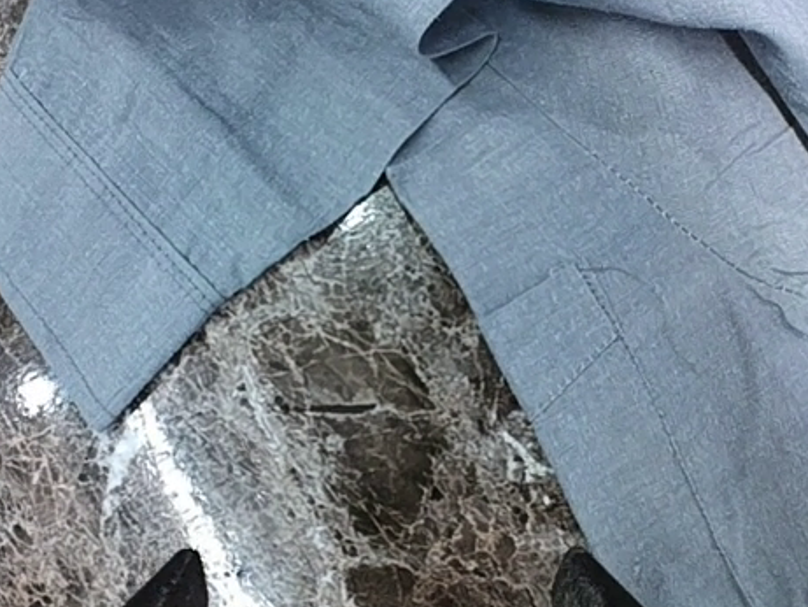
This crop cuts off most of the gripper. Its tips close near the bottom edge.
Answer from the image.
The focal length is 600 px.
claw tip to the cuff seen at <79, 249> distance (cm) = 12.7
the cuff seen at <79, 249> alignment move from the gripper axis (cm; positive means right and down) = [-8.9, -2.4]
